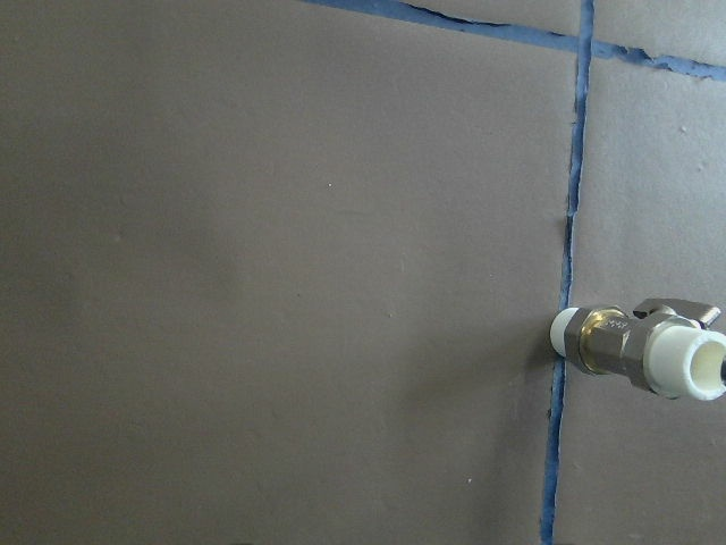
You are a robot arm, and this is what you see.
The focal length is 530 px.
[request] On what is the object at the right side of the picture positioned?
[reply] On a flat brownish-grey surface
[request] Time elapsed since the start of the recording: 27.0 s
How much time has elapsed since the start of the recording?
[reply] The elapsed time is 27.0 s.
[request] which one is more distant the valve @ 635,352 or point 551,433
Answer in JSON.
[reply] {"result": "point 551,433"}
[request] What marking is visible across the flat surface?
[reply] Blue lines with ragged edges
[request] distance from camera to point 668,284 (centimeters)? A rough figure will do. Answer in JSON.
[reply] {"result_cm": 35}
[request] So which is further, point 285,22 or point 548,261? Answer in JSON.
[reply] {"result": "point 548,261"}
[request] Point 146,231 — depth (centimeters)? A rough figure will do. Answer in JSON.
[reply] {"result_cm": 26}
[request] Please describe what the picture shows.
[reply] The picture shows a metal valve with white pipe ends at the right side of a brownish-grey surface crossed by blue lines.
